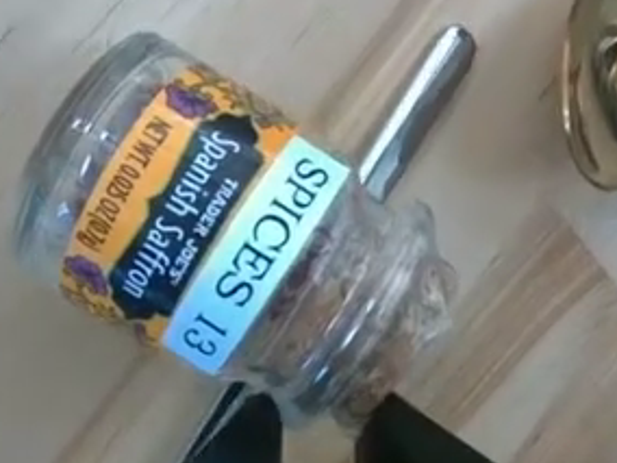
The distance from the camera to the spot at pixel 224,309 is 3.5 inches.
Comparing the spot at pixel 29,316 with the spot at pixel 587,229, the object at greater depth is the spot at pixel 587,229.
The camera sees the spot at pixel 572,383 at a depth of 7.3 inches.
